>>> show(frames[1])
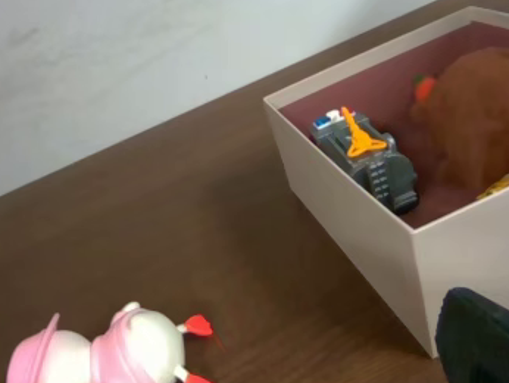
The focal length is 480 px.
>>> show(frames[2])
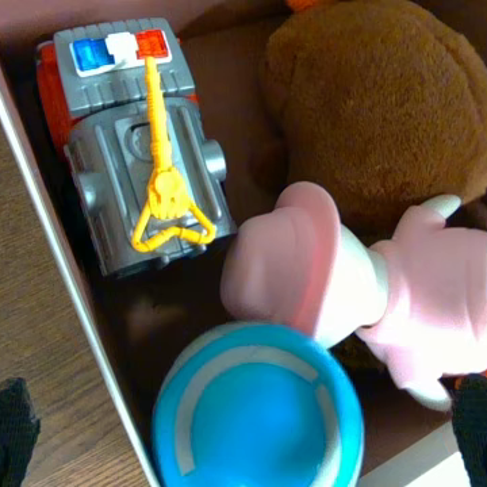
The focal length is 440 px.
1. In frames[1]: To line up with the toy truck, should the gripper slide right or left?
right
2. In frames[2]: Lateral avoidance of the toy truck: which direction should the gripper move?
right
